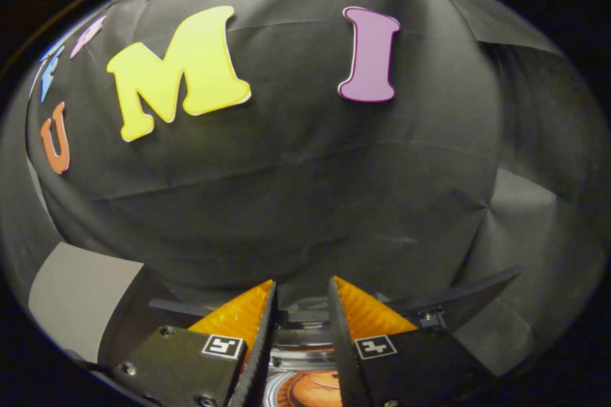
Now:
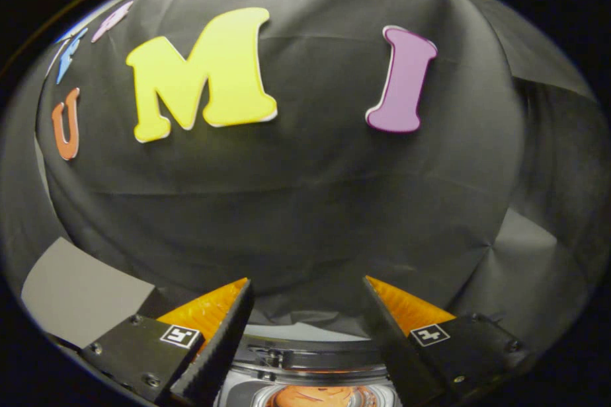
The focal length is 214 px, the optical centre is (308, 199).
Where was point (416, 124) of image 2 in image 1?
[390, 93]
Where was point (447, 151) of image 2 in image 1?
[426, 117]
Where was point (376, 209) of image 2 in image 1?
[364, 181]
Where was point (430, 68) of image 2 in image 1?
[395, 41]
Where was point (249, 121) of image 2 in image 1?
[226, 105]
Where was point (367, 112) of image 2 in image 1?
[338, 85]
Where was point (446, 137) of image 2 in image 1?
[422, 103]
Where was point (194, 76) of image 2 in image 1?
[170, 72]
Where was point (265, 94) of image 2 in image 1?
[238, 79]
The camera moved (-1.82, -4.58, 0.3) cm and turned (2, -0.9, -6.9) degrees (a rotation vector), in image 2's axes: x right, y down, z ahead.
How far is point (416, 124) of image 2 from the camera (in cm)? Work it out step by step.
Match in image 1: (390, 93)
Lens distortion: too large to triangulate
Depth ~ 41.1 cm
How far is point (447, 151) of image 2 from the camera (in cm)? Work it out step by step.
Match in image 1: (426, 117)
Lens distortion: too large to triangulate
Depth ~ 43.0 cm
